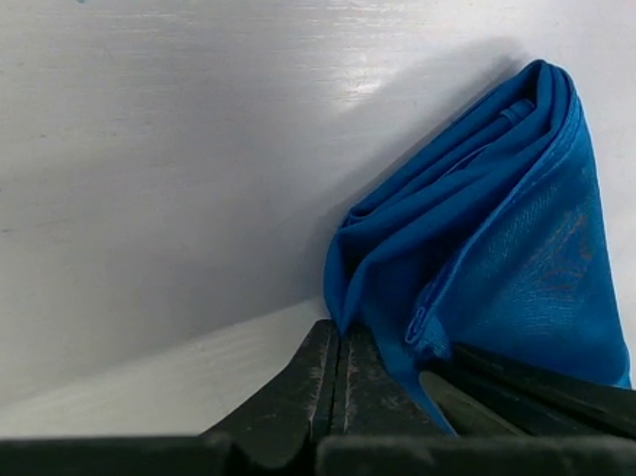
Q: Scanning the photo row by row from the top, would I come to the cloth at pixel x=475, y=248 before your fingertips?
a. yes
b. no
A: a
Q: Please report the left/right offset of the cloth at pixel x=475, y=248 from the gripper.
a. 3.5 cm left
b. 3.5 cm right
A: b
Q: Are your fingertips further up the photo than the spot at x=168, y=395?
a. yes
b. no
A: a
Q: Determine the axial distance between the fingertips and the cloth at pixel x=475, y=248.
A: 1.7 cm
